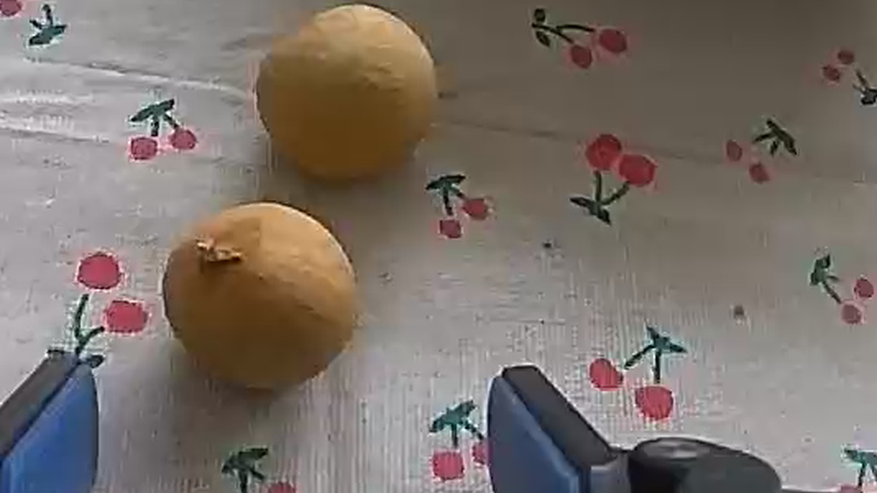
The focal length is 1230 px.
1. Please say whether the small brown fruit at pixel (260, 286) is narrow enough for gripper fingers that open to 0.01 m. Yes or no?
no
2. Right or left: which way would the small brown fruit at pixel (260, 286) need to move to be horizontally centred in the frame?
right
